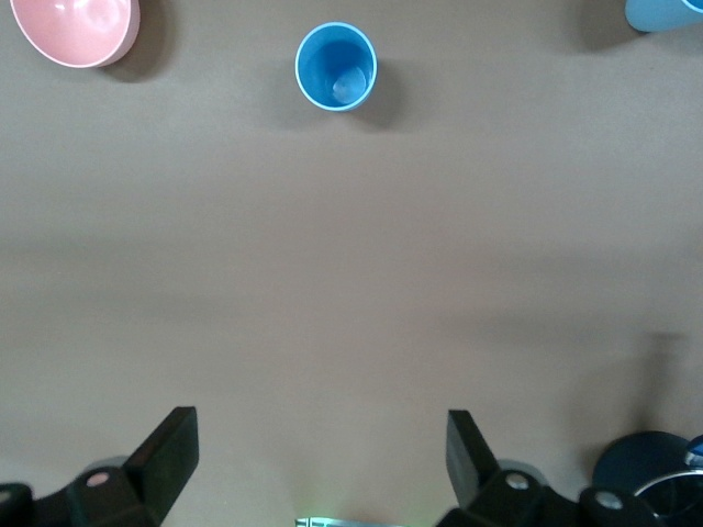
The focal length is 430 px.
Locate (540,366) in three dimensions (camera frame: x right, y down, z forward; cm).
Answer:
(25.4, 13.8, 57.7)

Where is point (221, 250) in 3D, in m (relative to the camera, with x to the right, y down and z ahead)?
(-0.179, -0.019, 0.572)

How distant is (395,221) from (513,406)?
0.313 meters

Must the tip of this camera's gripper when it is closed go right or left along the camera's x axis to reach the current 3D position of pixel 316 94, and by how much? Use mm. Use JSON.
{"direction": "left", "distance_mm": 29}

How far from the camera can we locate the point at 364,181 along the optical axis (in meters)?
0.532

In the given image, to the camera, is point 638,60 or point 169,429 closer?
point 169,429

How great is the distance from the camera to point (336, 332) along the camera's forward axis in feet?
1.933

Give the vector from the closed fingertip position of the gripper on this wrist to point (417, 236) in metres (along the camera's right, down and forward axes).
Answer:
(0.092, -0.096, 0.381)

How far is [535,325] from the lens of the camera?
562 millimetres

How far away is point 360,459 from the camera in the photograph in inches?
25.34

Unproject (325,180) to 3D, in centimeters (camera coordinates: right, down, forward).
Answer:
(-3.6, -10.7, 53.5)

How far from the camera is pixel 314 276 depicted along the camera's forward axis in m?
0.570

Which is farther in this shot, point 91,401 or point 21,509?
point 91,401

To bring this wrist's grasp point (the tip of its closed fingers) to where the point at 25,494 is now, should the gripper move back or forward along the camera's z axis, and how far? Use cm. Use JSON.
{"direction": "back", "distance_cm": 5.7}

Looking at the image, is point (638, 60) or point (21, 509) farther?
point (638, 60)

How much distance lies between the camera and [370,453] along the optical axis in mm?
639

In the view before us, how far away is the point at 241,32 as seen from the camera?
0.499 meters

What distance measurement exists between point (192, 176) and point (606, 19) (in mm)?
519

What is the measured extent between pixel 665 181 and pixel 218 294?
584mm

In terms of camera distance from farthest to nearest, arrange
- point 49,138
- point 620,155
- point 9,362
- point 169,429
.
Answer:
point 9,362 → point 49,138 → point 620,155 → point 169,429

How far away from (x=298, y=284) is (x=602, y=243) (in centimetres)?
39.2

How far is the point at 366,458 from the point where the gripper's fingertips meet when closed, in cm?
53.3

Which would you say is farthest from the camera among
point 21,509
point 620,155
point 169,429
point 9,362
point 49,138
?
point 9,362

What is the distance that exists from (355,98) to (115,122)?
308 millimetres

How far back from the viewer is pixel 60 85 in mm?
532

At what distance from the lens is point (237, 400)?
2.077 ft

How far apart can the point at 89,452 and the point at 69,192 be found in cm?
42.1
